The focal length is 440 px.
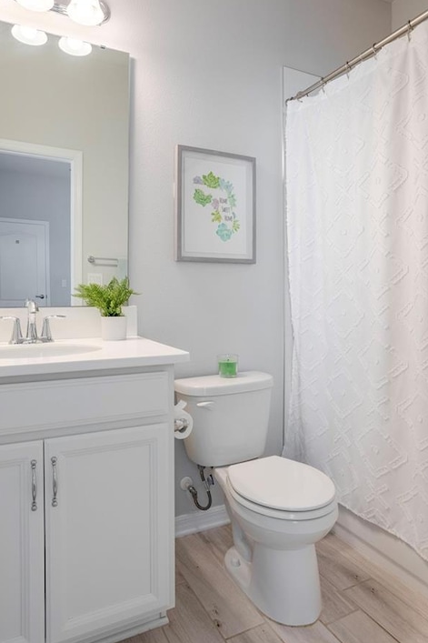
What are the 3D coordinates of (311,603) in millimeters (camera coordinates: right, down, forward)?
(316, 911, 1476)

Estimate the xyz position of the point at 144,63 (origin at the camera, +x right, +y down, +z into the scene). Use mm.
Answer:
(-290, -1070, 1786)

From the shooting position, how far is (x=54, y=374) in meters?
1.19

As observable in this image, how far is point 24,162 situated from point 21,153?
0.11 feet

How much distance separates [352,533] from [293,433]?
48 centimetres

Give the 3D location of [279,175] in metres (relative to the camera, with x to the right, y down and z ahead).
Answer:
(0.32, -0.72, 2.13)

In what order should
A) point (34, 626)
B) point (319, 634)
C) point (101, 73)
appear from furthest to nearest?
point (101, 73) → point (319, 634) → point (34, 626)

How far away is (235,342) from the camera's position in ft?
6.79

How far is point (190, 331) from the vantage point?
1.96 meters

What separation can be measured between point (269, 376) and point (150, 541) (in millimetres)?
820

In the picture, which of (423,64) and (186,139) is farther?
(186,139)

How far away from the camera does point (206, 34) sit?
1916mm

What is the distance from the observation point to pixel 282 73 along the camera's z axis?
210 centimetres

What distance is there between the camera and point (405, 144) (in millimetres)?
1520

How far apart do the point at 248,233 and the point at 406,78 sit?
0.87m

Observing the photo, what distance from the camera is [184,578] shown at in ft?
5.55

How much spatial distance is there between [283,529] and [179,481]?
0.69 metres

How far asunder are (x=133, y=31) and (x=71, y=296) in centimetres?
111

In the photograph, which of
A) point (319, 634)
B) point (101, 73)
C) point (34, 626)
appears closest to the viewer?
point (34, 626)

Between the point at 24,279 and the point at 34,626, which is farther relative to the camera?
the point at 24,279

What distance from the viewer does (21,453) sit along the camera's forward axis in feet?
3.82

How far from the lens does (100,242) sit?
1723 millimetres

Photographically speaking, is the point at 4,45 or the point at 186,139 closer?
the point at 4,45
